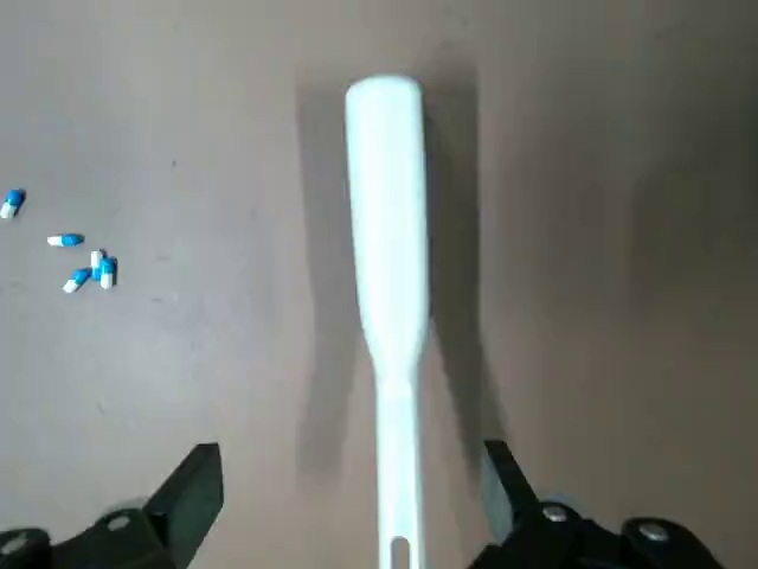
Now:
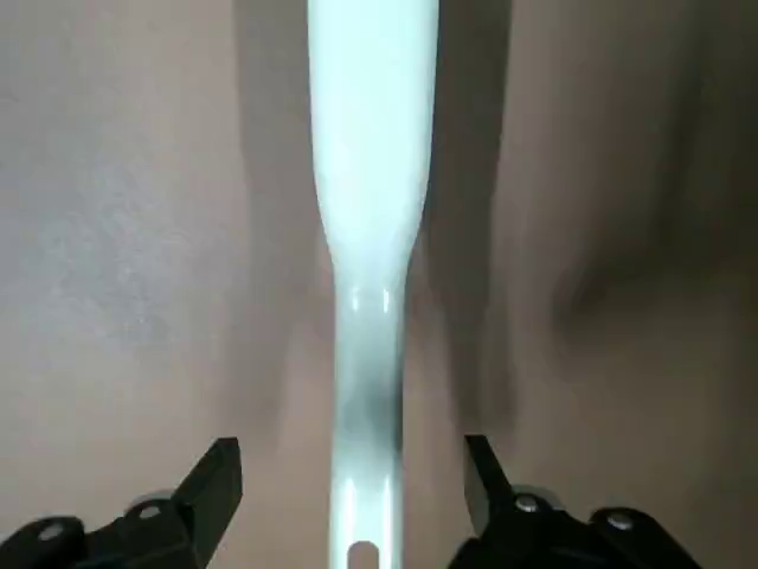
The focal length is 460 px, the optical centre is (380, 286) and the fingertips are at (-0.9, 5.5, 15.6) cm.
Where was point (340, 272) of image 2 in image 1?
[378, 373]
